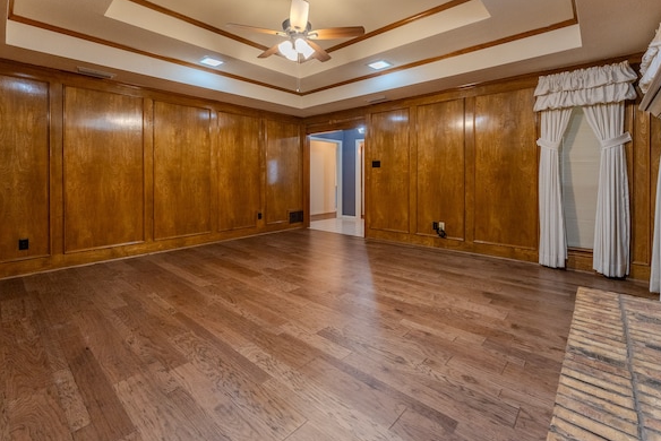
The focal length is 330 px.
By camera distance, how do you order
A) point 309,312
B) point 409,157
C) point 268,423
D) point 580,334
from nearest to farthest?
point 580,334, point 268,423, point 309,312, point 409,157

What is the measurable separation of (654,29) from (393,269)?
10.5 feet

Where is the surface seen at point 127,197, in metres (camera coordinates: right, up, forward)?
(-2.79, 0.32, 4.38)

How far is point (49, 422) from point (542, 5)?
4408 millimetres

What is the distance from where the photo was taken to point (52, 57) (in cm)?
325

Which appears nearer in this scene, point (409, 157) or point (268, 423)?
point (268, 423)

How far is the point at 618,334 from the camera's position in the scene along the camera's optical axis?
910 mm

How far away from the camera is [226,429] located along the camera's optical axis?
1.42 meters

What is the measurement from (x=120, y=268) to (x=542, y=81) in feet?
18.1

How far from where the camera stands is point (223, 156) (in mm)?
5467

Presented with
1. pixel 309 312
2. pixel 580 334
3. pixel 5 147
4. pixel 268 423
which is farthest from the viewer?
pixel 5 147

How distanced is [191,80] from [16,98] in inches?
73.8

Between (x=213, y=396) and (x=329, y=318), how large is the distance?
109cm

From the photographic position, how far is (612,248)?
11.5 feet

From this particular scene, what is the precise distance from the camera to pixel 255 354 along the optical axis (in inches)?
79.5

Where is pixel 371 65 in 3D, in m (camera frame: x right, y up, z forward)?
(0.53, 2.03, 4.25)

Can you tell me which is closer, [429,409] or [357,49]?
[429,409]

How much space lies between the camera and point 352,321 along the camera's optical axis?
249 centimetres

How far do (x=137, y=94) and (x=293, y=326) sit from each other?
13.1 feet

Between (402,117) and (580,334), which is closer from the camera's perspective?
(580,334)

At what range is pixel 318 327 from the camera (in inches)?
94.2

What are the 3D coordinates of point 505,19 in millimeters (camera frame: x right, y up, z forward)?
(1643, 1895, 3098)

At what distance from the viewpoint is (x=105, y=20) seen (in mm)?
2971
